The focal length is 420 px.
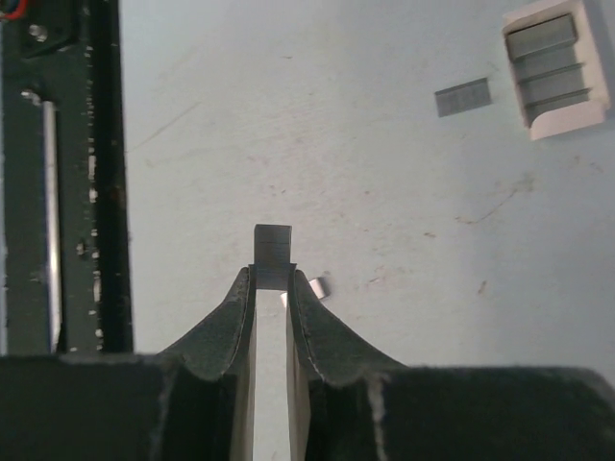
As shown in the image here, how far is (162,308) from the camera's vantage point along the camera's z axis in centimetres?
29.8

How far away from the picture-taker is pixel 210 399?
43 millimetres

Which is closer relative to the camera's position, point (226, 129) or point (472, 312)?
point (472, 312)

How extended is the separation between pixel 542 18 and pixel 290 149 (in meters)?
0.147

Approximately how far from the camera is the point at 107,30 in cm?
33.6

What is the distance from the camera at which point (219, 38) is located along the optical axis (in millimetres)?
286

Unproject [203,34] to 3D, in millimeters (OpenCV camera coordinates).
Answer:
(-75, -141, 292)

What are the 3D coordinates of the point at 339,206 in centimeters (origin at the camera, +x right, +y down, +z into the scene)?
(1.9, -1.5, 25.0)

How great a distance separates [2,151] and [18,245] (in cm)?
9.4

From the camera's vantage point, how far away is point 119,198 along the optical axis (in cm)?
32.9

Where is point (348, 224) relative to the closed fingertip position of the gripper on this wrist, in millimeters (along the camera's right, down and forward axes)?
(36, -21, 99)

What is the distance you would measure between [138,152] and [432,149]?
215 mm

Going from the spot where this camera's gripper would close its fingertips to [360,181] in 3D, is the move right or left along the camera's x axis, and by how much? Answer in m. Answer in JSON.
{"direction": "right", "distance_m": 0.043}

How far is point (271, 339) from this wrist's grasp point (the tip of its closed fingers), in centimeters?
12.7

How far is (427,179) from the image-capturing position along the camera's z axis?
0.232m

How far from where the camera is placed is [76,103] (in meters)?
0.336

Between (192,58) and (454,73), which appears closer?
(454,73)

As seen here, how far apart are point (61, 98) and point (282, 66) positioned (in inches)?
8.30

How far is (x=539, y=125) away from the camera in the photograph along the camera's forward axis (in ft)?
0.659

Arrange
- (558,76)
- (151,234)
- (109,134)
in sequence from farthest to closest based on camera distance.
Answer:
1. (109,134)
2. (151,234)
3. (558,76)

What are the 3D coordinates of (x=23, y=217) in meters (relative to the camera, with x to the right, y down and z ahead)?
(-0.256, -0.012, 0.354)

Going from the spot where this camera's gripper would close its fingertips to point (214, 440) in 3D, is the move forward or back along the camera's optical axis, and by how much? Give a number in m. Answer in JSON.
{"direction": "back", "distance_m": 0.101}

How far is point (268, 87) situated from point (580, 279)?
0.673ft

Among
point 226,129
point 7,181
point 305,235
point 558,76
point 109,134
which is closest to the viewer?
point 558,76

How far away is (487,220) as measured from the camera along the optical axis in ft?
0.724

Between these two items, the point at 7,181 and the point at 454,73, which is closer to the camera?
the point at 454,73

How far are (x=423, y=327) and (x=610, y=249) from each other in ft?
0.309
